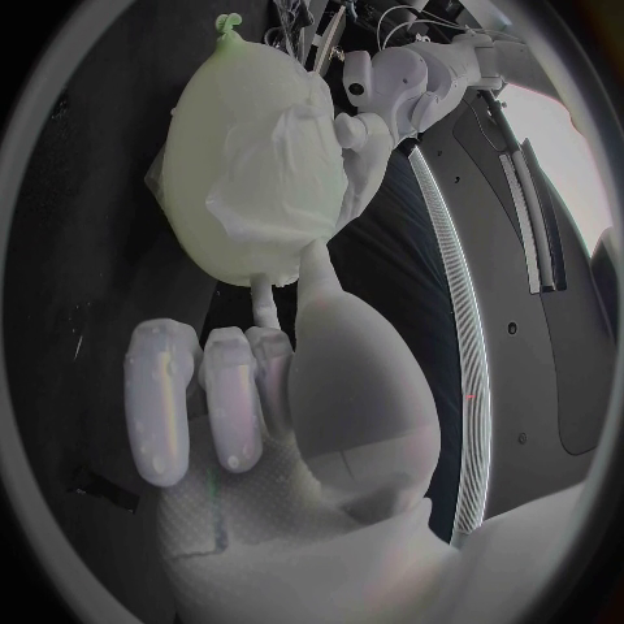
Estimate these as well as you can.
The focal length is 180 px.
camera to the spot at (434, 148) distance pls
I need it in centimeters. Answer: 137.6 centimeters
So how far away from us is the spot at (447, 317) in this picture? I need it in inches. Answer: 45.3 inches
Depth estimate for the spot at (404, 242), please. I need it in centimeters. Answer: 117.3 centimeters
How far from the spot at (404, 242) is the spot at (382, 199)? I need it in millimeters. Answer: 340 millimeters
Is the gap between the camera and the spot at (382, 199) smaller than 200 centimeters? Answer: yes
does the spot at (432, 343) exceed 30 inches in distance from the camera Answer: yes
